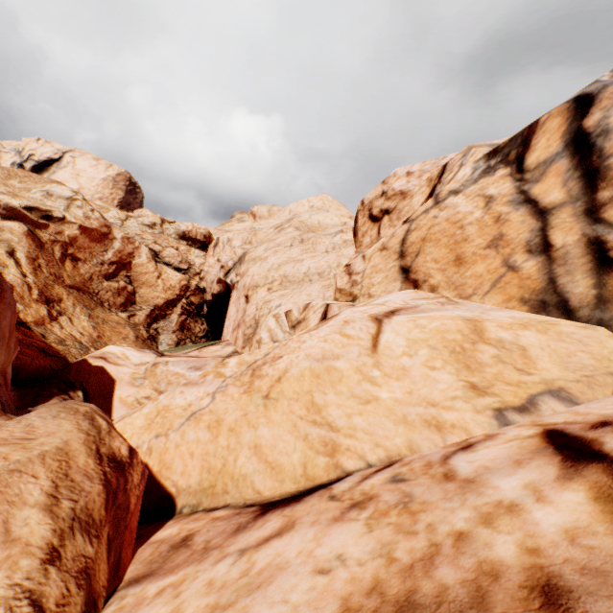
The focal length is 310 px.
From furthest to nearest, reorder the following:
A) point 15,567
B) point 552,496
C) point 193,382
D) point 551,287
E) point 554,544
1. point 193,382
2. point 551,287
3. point 15,567
4. point 552,496
5. point 554,544

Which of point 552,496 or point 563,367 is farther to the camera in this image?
point 563,367

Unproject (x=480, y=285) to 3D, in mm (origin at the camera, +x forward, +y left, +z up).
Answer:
(8441, -4773, 579)

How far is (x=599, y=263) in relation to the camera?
636 cm

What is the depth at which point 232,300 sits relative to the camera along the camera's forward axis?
18.7m

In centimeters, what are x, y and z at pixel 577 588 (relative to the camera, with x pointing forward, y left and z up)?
(156, -138, -143)

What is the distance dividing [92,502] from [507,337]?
296 inches

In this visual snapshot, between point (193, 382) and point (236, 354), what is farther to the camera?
point (236, 354)

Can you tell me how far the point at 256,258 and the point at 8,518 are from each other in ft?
54.2

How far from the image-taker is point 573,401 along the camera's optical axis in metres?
5.16

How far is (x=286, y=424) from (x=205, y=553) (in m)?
2.78

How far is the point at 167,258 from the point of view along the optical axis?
2360 centimetres

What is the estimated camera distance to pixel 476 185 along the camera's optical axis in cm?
988

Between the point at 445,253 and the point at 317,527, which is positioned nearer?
the point at 317,527

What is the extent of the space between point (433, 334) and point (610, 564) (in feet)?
18.3

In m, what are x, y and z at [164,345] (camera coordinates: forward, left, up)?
(22.32, 10.33, -2.86)

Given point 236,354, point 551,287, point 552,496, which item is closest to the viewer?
point 552,496

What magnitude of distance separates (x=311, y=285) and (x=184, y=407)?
8.44 metres

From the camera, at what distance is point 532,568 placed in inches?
70.0

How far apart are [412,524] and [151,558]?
3477 millimetres

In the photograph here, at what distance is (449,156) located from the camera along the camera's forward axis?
1416 cm

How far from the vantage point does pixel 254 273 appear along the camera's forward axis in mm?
17100

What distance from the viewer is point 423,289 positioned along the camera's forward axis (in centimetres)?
1008
